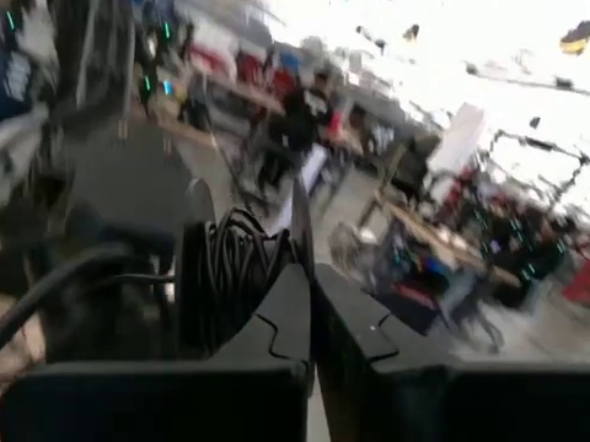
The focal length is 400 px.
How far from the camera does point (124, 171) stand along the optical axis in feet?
0.601

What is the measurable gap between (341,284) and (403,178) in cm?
383.3

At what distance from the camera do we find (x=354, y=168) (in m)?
4.826

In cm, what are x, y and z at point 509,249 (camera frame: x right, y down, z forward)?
(170.4, 22.9, 326.0)

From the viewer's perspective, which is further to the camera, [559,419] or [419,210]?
[419,210]

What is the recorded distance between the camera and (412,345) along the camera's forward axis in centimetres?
6.5

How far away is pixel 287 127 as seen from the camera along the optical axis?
4.046 meters

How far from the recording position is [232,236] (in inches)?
5.18

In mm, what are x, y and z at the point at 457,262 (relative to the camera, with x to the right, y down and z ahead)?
(1180, 299, 2960)

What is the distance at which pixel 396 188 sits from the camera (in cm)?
378.4

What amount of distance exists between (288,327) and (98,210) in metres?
0.136

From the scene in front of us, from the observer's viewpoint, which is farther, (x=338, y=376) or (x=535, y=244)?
(x=535, y=244)

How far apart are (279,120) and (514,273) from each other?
8.224 feet

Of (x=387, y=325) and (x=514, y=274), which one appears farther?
(x=514, y=274)

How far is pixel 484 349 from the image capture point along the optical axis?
347.9 centimetres

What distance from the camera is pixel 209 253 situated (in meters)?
0.130

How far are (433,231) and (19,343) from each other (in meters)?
3.170
